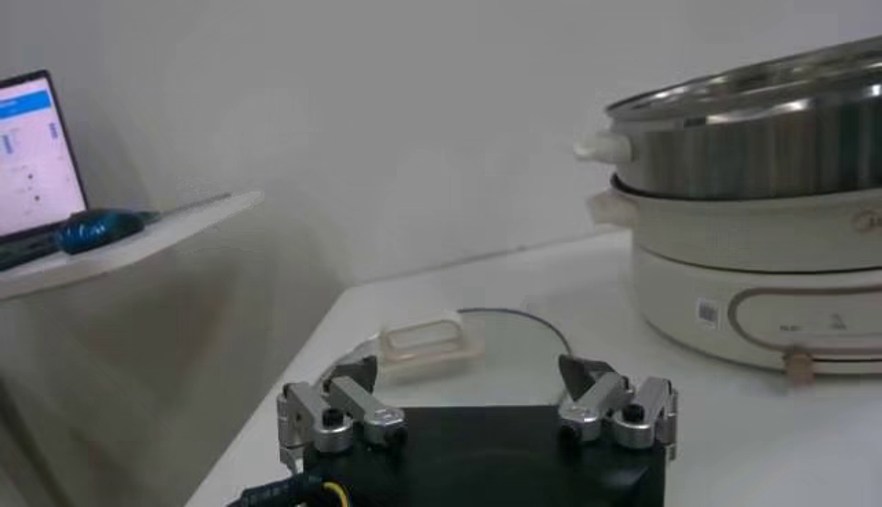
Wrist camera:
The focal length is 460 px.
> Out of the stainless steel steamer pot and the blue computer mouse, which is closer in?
stainless steel steamer pot
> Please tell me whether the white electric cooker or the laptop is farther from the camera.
laptop
